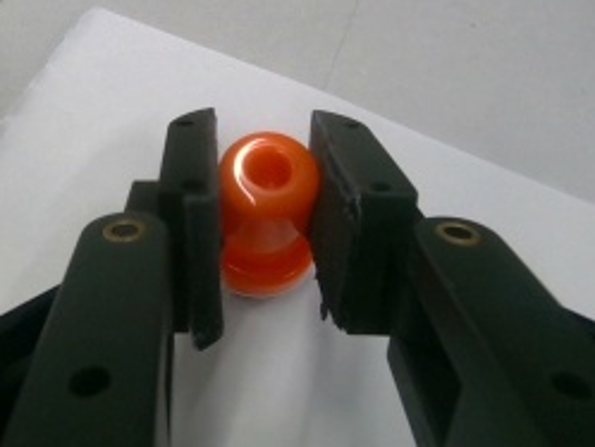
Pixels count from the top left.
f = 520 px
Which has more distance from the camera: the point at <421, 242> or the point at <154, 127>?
point at <154, 127>
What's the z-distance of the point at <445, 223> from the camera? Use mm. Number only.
79
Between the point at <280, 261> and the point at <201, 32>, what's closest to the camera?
point at <280, 261>
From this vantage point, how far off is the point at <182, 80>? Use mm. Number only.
135
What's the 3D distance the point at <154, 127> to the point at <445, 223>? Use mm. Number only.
78
